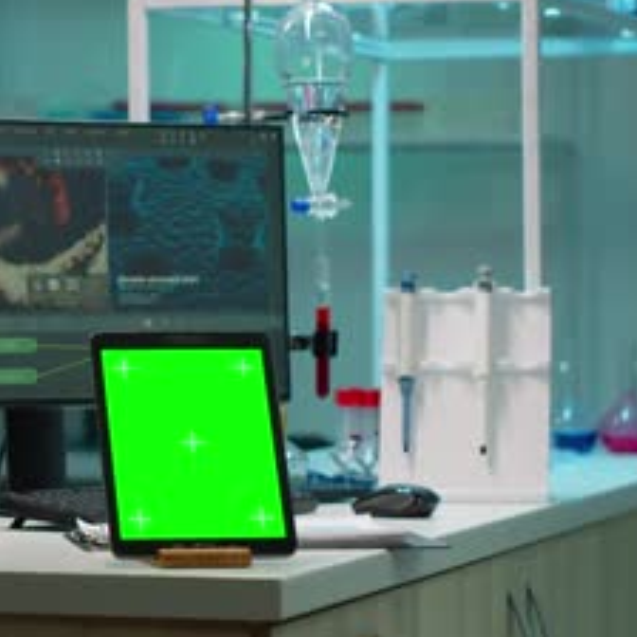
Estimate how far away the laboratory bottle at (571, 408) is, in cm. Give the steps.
Edge pixels: (573, 362), (573, 452)
Physical span: about 16.1 cm
Span in the image = 452 - 362 = 90 px
Focal length: about 2680 px
Depth = focal length * physical span / span in the image = 2680 * 16.1 / 90 = 479.4 cm
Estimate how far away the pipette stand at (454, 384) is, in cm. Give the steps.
Edge pixels: (484, 267), (484, 501)
Physical span: about 31.3 cm
Span in the image = 501 - 267 = 234 px
Depth = focal length * physical span / span in the image = 2680 * 31.3 / 234 = 358.5 cm
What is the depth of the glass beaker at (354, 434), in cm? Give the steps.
Edge pixels: (356, 385), (356, 481)
Physical span: about 13.1 cm
Span in the image = 481 - 385 = 96 px
Depth = focal length * physical span / span in the image = 2680 * 13.1 / 96 = 365.7 cm
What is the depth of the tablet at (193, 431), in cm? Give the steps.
Edge pixels: (193, 333), (193, 547)
Physical span: about 20.5 cm
Span in the image = 547 - 333 = 214 px
Depth = focal length * physical span / span in the image = 2680 * 20.5 / 214 = 256.7 cm
